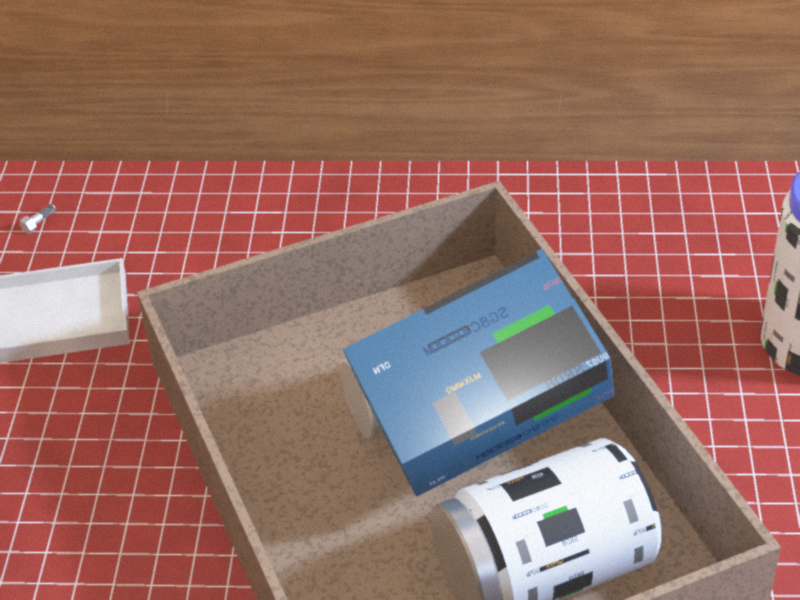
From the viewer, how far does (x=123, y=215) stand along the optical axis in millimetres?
1333

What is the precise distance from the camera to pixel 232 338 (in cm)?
121.2

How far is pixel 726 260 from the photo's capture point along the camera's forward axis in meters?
1.262

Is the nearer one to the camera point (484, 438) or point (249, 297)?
point (484, 438)

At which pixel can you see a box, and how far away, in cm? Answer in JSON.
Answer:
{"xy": [481, 371], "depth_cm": 100.9}

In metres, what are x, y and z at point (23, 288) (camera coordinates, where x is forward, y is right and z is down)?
(1.265, -0.309, -0.009)

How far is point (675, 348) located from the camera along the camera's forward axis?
3.910ft

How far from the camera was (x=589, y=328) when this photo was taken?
3.314ft

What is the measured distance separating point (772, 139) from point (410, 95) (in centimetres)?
34.3

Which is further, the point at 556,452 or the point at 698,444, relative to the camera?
the point at 556,452

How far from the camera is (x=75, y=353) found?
121.3cm

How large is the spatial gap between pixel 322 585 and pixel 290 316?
0.259m

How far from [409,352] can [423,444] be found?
0.219ft

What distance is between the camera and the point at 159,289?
115.2 centimetres

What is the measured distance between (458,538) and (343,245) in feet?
1.022

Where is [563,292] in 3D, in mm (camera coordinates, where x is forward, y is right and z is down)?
(1025, 109, -5)

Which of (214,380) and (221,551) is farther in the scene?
(214,380)

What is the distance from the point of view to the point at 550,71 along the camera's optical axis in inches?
55.51
